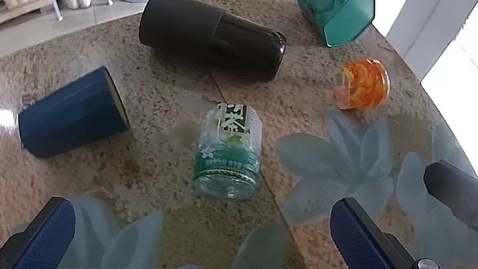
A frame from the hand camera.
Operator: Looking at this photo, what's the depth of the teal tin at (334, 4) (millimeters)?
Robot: Estimated at 386 mm.
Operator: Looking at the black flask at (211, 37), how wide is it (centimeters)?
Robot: Around 7.1 cm, I'd say.
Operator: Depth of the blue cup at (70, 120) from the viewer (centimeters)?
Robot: It's about 29.7 cm away.
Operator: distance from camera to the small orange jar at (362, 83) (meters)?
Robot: 0.345 m from the camera.
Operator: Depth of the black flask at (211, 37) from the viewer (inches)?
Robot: Approximately 14.1 in.
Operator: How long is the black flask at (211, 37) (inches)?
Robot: around 7.1 in
